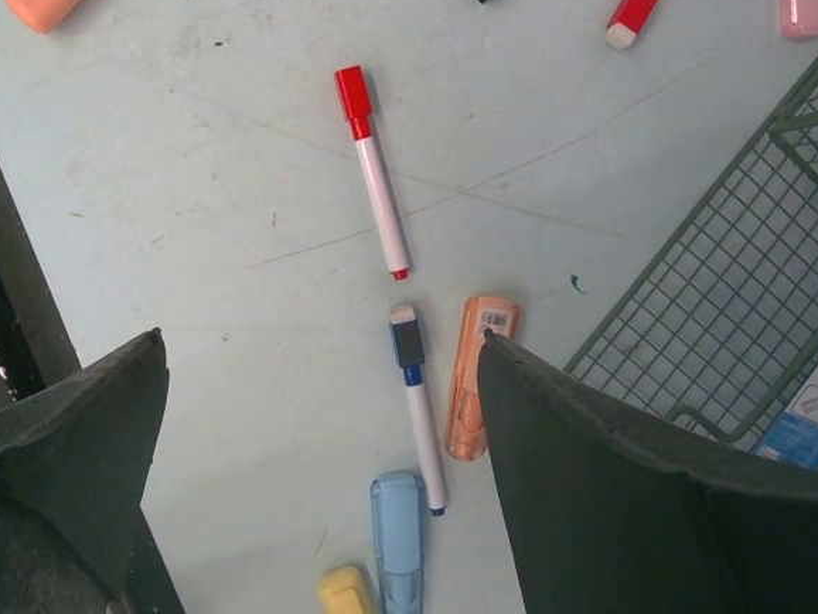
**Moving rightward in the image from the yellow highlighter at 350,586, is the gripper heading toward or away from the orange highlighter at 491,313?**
toward

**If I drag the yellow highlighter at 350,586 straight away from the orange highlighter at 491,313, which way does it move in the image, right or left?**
left

